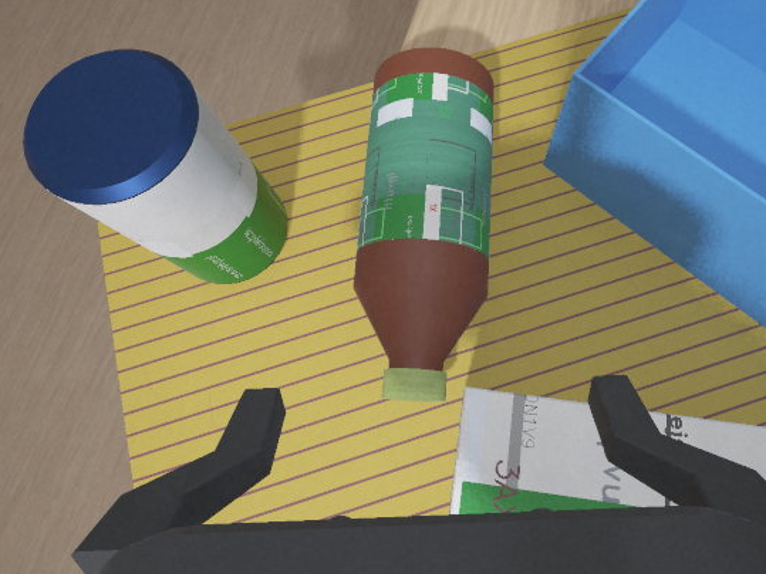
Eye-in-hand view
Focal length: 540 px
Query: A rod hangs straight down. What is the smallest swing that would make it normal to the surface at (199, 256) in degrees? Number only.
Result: 90
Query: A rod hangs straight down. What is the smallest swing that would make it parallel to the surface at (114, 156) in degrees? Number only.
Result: 90
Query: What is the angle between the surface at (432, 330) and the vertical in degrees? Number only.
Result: 51
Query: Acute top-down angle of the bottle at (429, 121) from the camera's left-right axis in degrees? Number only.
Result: 85
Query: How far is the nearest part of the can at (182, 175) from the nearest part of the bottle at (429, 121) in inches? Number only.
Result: 1.9
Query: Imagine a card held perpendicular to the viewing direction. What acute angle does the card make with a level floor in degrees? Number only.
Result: 16
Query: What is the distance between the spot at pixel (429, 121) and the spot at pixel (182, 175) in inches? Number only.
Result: 4.4
